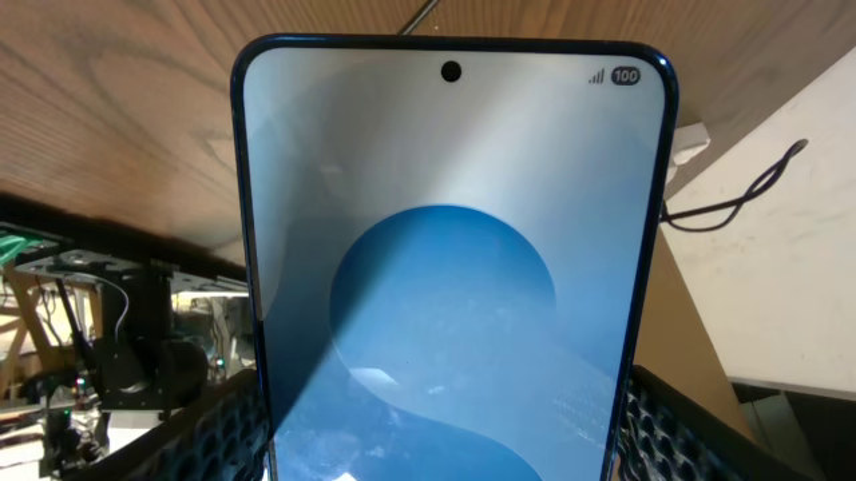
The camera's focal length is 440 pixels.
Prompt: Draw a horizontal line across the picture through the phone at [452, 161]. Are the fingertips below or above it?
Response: below

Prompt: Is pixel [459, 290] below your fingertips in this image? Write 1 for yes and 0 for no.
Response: 0

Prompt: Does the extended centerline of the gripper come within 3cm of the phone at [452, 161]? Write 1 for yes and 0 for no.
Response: 0

